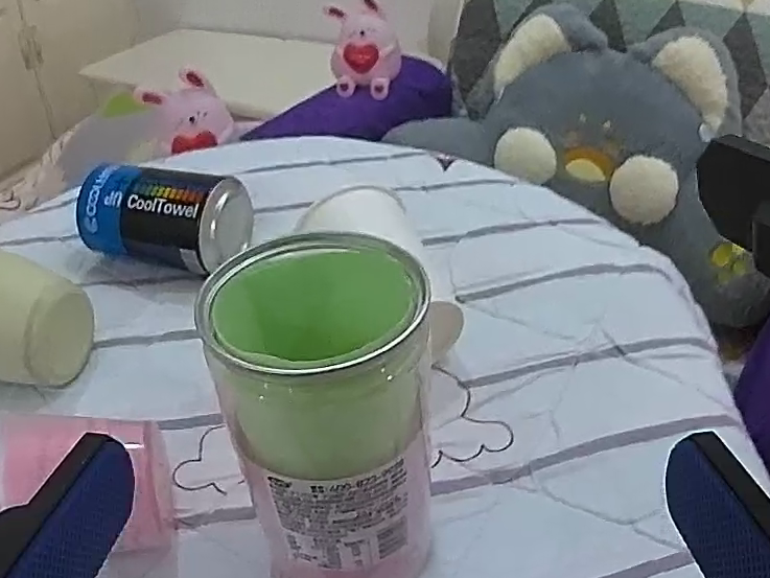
[request] Toward the blue CoolTowel can at (166,220) in the image: is the pale green cup at (2,309) moved up or down?
a. up
b. down
[reply] a.
[request] I'm curious, is the blue CoolTowel can at (166,220) narrower than 20 millimetres?
a. No
b. Yes
[reply] a.
[request] With the pale green cup at (2,309) as the goal, is the required motion of the blue CoolTowel can at (166,220) to the left or to the right in the image?
a. left
b. right
[reply] a.
